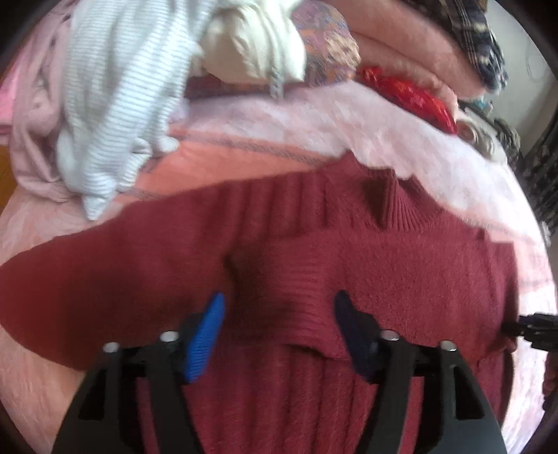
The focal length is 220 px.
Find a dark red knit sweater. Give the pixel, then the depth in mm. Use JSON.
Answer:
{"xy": [401, 272], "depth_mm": 175}

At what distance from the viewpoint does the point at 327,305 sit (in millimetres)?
156

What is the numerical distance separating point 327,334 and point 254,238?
96 millimetres

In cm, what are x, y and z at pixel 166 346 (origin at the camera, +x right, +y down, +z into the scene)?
(-4.3, 4.2, 6.7)

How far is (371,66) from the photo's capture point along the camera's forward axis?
420mm

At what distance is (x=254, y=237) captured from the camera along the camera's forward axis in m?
0.177

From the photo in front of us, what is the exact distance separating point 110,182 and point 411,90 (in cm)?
65.4

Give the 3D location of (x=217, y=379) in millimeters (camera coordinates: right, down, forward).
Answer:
(-42, 99, 123)

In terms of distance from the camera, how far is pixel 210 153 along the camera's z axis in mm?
239

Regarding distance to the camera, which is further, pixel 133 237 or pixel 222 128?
pixel 222 128

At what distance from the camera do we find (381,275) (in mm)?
172

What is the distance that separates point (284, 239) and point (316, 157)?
0.128 metres

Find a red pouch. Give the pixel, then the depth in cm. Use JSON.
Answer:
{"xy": [408, 91], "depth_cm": 38.0}

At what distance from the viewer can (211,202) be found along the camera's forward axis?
7.50 inches

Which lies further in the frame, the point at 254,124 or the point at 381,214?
the point at 254,124

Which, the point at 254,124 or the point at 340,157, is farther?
the point at 254,124

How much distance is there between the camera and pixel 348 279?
16.7cm

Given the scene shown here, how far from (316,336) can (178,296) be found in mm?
108

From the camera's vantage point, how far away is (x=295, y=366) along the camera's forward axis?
133mm
